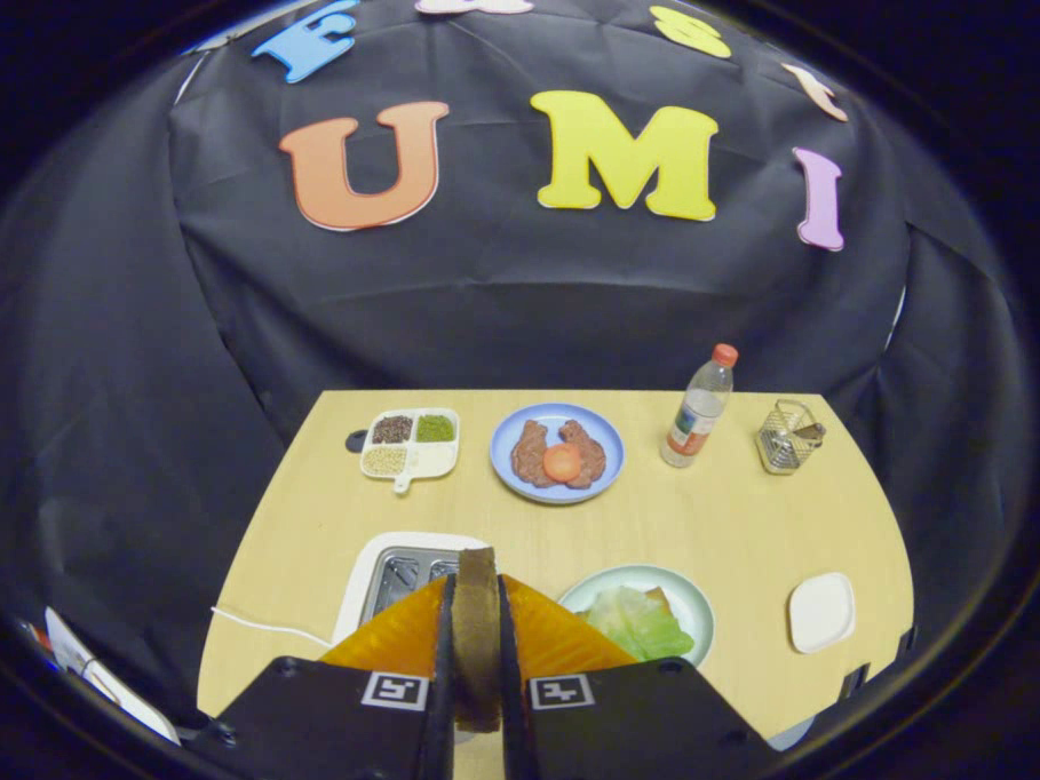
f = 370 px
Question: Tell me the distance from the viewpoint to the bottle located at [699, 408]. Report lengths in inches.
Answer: About 17.8in from the camera.

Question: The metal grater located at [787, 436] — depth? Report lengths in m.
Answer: It's 0.454m away.

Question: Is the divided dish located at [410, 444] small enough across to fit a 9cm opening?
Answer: No.

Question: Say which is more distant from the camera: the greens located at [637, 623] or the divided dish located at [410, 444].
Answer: I'd go with the divided dish.

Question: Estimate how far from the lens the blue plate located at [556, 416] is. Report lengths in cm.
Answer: Around 62.7cm.

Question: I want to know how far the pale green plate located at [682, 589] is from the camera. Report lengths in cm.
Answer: 35.3cm, roughly.

